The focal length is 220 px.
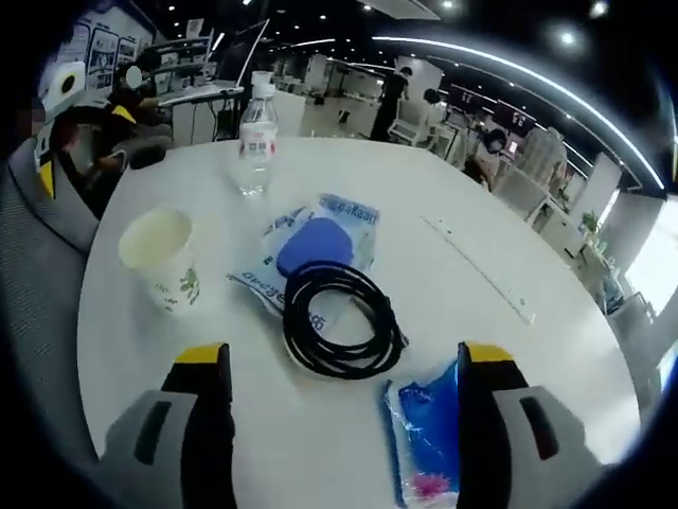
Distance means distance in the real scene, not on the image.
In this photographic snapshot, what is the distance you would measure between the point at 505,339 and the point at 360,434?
0.233 meters

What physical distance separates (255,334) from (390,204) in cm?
33.6

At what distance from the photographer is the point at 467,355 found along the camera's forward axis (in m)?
0.086

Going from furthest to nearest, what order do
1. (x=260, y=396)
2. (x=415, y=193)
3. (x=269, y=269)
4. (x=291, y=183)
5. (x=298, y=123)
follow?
(x=298, y=123)
(x=415, y=193)
(x=291, y=183)
(x=269, y=269)
(x=260, y=396)

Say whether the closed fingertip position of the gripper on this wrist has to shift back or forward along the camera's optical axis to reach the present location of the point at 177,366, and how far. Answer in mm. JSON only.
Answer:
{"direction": "back", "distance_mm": 59}

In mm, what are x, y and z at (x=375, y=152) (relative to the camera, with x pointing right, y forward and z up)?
(108, 670, 316)

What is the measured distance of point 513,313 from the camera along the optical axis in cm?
27.0

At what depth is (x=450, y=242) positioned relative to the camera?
37.1 cm

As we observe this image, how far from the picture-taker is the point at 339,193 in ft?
1.313

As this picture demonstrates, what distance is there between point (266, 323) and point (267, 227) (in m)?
0.141

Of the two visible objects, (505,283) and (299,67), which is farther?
(299,67)

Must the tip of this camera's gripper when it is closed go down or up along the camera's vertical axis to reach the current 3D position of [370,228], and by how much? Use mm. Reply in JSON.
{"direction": "up", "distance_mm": 85}

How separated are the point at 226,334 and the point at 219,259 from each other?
0.095 m

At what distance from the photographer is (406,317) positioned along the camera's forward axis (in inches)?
9.09

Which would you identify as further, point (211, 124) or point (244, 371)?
point (211, 124)

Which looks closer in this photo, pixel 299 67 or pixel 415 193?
pixel 415 193

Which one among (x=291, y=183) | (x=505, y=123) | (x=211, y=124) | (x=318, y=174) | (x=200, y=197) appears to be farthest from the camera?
(x=505, y=123)

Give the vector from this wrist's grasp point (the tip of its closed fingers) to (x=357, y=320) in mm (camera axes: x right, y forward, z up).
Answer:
(4, 82, -13)

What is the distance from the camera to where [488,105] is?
2.149m

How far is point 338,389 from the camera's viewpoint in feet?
0.521

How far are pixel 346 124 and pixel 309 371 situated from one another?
209.78 inches

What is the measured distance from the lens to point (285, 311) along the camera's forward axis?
177 millimetres

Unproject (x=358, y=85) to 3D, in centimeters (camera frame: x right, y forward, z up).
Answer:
(42.6, 466.9, 428.0)

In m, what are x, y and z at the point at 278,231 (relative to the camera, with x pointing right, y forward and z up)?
(-0.080, 0.272, 0.023)

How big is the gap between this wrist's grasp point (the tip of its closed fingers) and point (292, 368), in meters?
0.077

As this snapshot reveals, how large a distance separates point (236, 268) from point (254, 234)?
6.0cm

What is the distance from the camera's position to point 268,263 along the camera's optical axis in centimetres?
23.0
